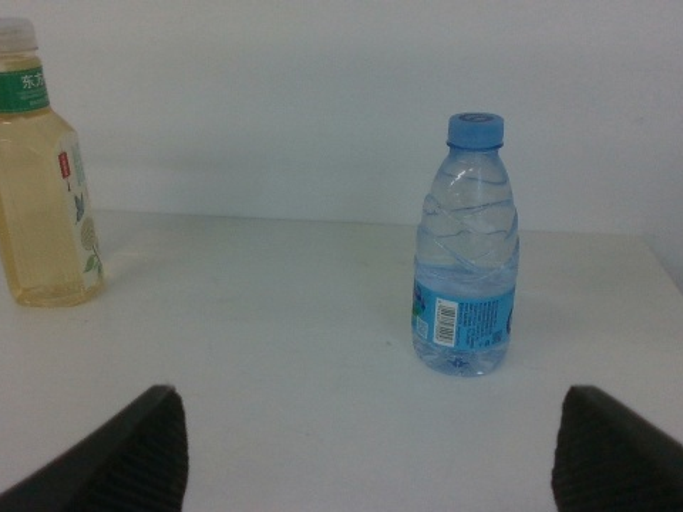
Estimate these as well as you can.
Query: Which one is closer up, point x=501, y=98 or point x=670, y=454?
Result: Point x=670, y=454.
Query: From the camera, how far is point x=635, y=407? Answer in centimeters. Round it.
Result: 39cm.
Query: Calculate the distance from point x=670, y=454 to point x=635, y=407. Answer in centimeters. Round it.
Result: 33cm.
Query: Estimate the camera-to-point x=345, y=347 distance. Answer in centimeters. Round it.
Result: 45cm.
